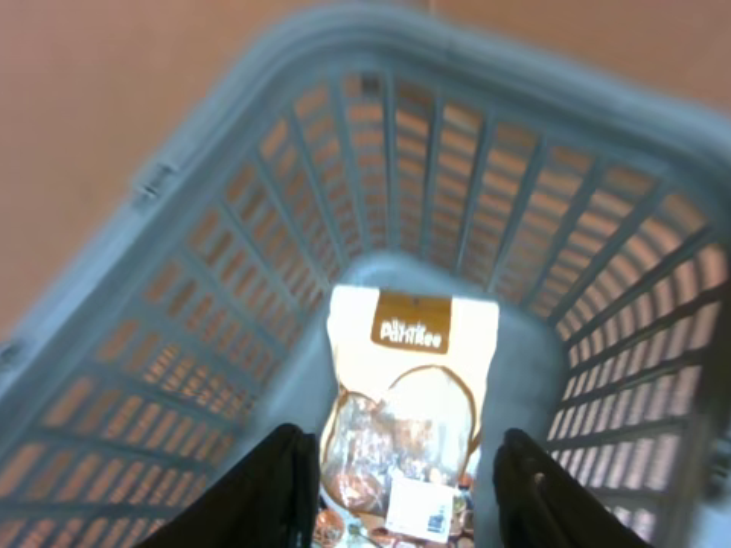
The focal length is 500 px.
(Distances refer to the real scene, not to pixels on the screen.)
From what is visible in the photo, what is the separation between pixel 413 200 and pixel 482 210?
6.2 cm

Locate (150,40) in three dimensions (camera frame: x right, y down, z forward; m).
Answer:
(-0.162, -0.177, 0.385)

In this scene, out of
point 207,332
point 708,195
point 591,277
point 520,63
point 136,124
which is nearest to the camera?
point 708,195

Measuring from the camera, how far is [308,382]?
0.461m

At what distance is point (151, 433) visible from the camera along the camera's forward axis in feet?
1.059

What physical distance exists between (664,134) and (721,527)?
173mm

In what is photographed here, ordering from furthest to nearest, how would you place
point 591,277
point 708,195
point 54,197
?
point 54,197 → point 591,277 → point 708,195

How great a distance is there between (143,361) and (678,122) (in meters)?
0.309

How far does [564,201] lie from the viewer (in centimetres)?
30.9

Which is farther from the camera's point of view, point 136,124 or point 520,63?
point 136,124

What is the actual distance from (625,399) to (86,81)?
41.9cm

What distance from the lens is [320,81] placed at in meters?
0.309

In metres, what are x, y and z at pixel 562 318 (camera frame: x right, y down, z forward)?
(0.174, 0.040, 0.423)

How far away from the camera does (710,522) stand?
0.542 ft

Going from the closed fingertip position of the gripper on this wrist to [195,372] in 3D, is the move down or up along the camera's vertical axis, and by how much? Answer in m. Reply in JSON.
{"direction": "down", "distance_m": 0.032}

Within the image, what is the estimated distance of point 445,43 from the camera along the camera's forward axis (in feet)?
0.896

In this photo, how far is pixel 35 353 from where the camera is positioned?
22.8 centimetres

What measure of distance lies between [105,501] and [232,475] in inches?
11.45

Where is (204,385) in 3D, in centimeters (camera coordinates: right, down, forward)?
(-11.1, 7.8, 35.3)

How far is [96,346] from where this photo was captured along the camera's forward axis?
10.00 inches

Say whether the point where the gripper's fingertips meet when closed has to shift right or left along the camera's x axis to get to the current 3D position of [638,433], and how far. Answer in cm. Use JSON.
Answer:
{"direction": "right", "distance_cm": 13.9}

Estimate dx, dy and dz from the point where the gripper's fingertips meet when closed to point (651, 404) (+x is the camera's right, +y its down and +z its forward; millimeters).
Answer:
(146, 35, 156)

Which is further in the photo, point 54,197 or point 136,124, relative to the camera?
point 136,124

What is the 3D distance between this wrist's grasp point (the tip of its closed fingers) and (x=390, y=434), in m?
0.349

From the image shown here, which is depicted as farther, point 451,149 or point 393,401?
point 393,401

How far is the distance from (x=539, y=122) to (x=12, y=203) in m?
0.354

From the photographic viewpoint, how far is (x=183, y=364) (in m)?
0.323
